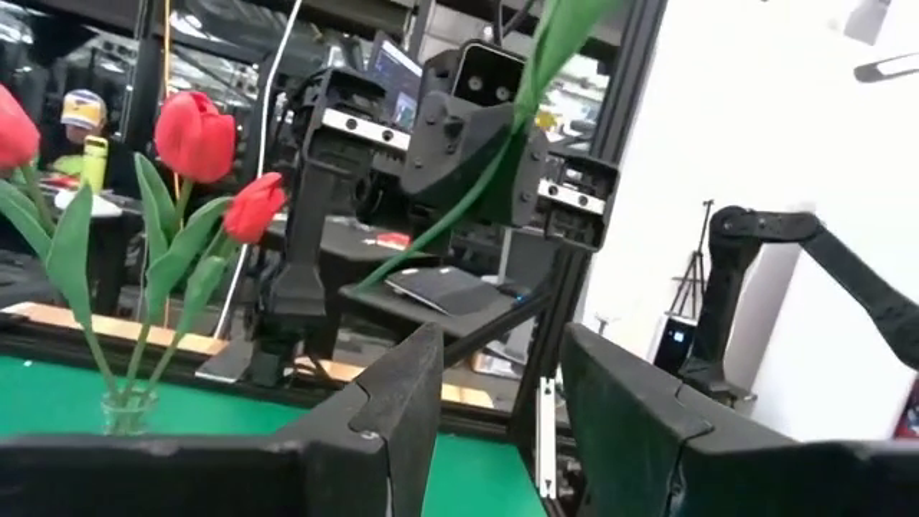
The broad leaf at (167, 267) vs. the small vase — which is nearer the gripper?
the broad leaf
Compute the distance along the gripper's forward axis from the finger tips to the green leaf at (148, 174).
approx. 16.7 cm
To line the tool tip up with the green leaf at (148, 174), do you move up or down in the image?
up
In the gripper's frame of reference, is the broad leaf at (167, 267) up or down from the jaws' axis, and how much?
4.6 cm down
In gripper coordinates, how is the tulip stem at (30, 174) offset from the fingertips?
24.7 cm left, then 1.5 cm up, then 15.5 cm forward
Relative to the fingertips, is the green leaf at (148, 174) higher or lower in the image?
higher
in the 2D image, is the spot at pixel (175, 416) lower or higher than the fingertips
lower
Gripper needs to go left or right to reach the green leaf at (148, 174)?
left
